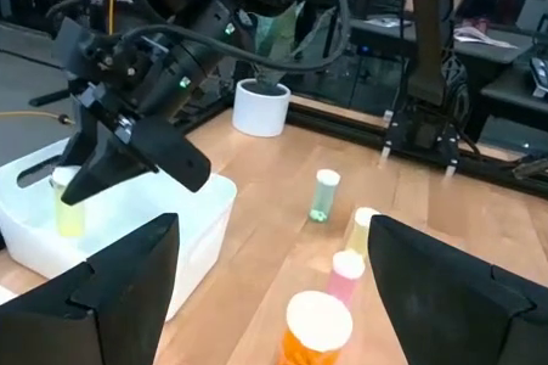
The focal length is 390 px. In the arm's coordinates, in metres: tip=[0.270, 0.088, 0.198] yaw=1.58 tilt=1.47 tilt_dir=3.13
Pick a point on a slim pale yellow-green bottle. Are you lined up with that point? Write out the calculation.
Slim pale yellow-green bottle: at (71, 205)
Where the gripper would land, going straight down: below the image
Error right in the image ≈ -0.131 m
Error up in the image ≈ 0.190 m
Image right, in the arm's axes = (cos(yaw), sin(yaw)) = (cos(1.58), sin(1.58)) = (-0.009, 1.000)
Image up, in the arm's axes = (-sin(yaw), cos(yaw)) = (-1.000, -0.009)
Move = error right × image right + error up × image up = -0.131 × (-0.009, 1.000) + 0.190 × (-1.000, -0.009) = (-0.189, -0.133) m
Goal = tip + move = (0.270, 0.088) + (-0.189, -0.133) = (0.081, -0.045) m
Length of the move = √((-0.189)² + (-0.133)²) = 0.231 m
Lined up (within 0.02 m)? 0.231 ≥ 0.02, so no
